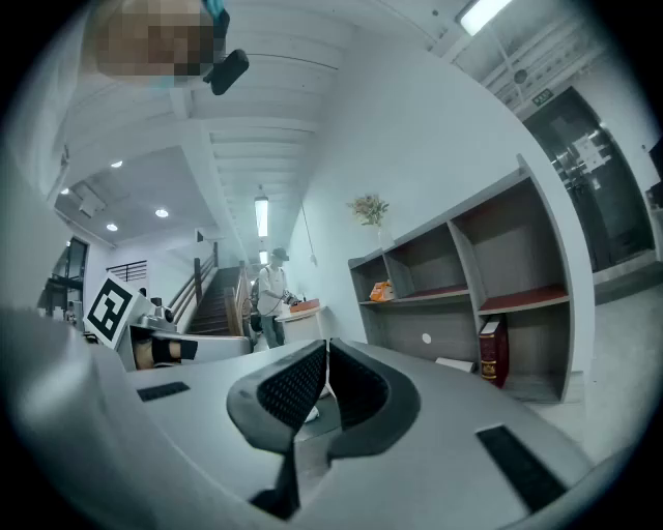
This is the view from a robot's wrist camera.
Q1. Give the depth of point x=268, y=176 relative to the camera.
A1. 2.06 metres.

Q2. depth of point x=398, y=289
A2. 0.65 metres.

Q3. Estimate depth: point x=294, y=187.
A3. 2.36 metres.

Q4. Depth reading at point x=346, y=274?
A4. 1.32 metres.

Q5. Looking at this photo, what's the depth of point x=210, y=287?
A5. 4.64 metres.

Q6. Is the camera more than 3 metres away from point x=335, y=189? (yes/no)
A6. No.

